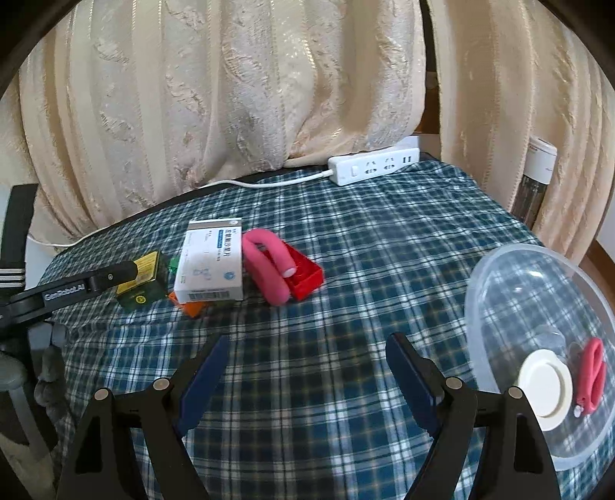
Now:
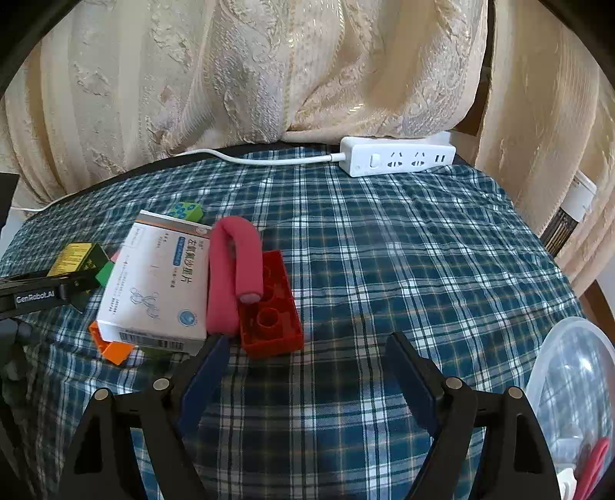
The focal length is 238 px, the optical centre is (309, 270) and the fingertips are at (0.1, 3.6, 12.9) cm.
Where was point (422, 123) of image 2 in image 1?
[384, 136]
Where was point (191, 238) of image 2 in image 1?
[227, 228]
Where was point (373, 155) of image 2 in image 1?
[352, 167]
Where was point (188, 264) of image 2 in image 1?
[227, 245]
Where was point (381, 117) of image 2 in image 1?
[353, 138]
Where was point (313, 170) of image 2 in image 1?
[311, 186]
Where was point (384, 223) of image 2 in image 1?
[364, 211]
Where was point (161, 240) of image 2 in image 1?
[207, 236]
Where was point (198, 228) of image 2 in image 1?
[232, 221]
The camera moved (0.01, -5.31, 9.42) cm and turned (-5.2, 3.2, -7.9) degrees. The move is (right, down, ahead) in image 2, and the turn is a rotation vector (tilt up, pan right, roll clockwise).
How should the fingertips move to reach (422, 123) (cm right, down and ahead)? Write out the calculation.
Match in image 1: (384, 136)
Lens distortion: too large to triangulate
Depth: about 21.6 cm
Right of the camera: about 13.4 cm
Down from the camera: about -17.3 cm
Offset = (right, down, depth) - fingertips = (13.4, -17.3, 21.6) - (0.1, 3.6, 12.9) = (13.3, -20.9, 8.7) cm
Is that point where the fingertips would close? no
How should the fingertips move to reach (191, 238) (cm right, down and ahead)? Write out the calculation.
Match in image 1: (227, 228)
Lens distortion: too large to triangulate
Depth: about 14.9 cm
Right of the camera: about -8.1 cm
Down from the camera: about -2.2 cm
Offset = (right, down, depth) - fingertips = (-8.1, -2.2, 14.9) - (0.1, 3.6, 12.9) = (-8.2, -5.8, 2.0) cm
Is that point where the fingertips would close? no
